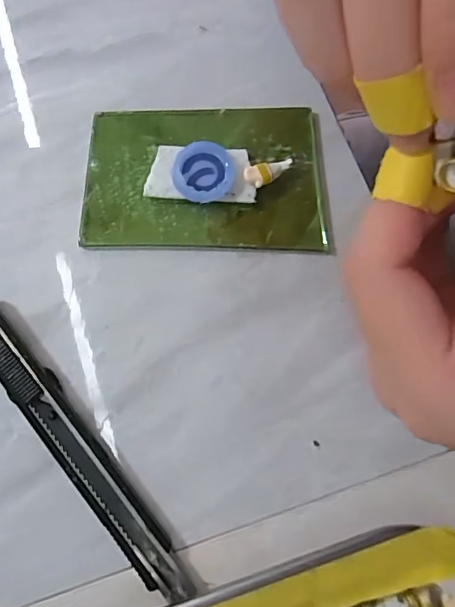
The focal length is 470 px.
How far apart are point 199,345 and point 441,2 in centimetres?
14.3

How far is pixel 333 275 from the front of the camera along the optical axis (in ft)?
0.692

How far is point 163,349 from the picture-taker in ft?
0.644

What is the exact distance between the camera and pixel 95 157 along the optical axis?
19.7cm

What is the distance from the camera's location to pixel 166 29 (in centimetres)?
21.6

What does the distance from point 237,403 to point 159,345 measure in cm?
3.8

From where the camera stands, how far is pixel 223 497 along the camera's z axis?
19.1 centimetres

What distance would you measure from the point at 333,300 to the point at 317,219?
3.5cm

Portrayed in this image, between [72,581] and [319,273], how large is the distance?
0.151 meters

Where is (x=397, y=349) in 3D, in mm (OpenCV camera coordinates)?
(42, 9, 130)

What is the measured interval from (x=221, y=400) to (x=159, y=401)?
0.082ft

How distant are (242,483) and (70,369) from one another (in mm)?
79

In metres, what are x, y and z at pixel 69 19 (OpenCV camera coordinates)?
(-0.080, -0.144, 0.210)

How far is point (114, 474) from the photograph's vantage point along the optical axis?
184 millimetres

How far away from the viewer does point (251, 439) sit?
0.640 feet

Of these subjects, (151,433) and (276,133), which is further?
(276,133)

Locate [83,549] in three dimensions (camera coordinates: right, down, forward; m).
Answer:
(-0.055, 0.087, 0.181)

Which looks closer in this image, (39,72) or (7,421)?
(7,421)

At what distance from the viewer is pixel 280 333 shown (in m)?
0.204

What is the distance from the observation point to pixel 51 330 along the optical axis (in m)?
0.190
